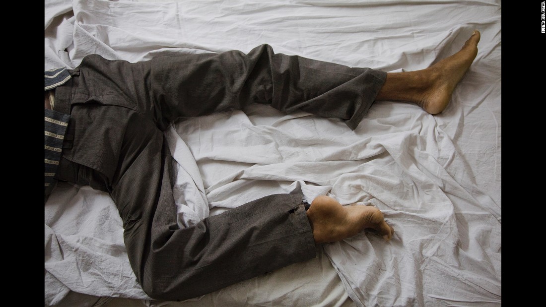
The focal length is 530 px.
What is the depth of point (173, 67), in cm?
162.6
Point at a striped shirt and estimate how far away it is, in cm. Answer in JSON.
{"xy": [53, 128], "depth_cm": 149.0}
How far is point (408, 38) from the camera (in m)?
1.864
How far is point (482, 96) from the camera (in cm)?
175.4
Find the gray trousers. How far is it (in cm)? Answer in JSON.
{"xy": [145, 156], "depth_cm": 157.3}
